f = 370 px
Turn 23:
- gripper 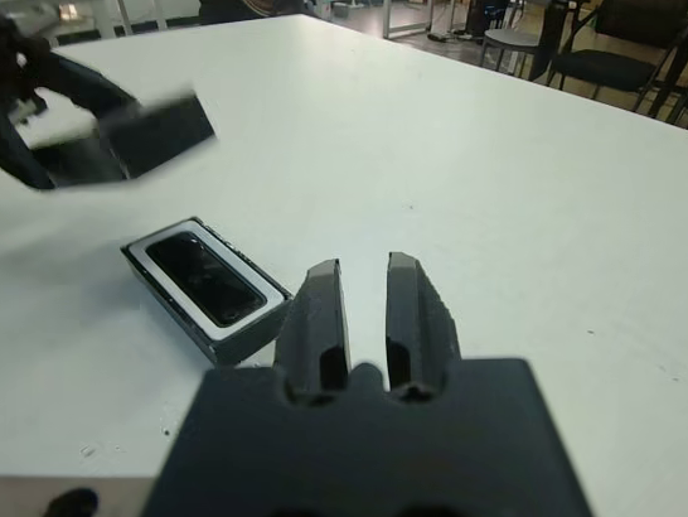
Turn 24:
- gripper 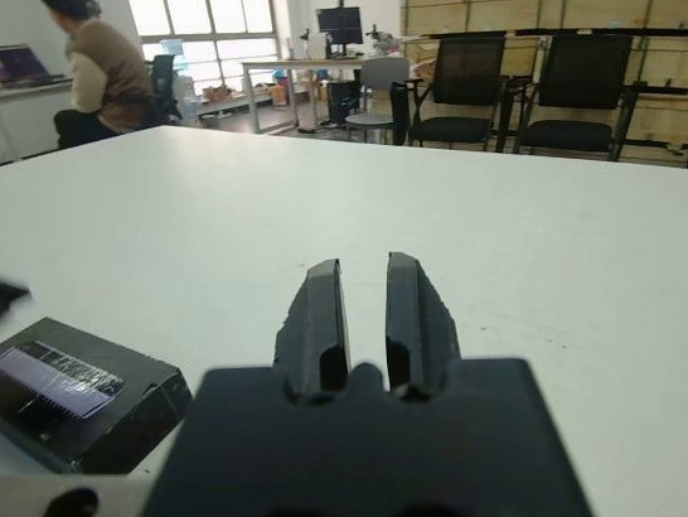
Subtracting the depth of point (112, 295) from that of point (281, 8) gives 4225 mm.
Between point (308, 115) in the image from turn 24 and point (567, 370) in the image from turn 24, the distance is 4300 mm.
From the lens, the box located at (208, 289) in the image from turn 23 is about 209 mm away.
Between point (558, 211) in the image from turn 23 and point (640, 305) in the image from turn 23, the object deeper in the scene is point (558, 211) in the image from turn 23.
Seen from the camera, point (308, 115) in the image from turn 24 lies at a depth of 4153 mm.
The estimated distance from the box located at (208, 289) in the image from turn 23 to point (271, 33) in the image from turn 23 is 703 mm.
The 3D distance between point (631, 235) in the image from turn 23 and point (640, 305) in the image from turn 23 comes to 80 mm.
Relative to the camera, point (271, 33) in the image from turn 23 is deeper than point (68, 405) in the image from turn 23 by 567 mm.
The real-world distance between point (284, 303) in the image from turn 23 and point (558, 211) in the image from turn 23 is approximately 237 mm.
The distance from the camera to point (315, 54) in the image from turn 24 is 3274 mm.
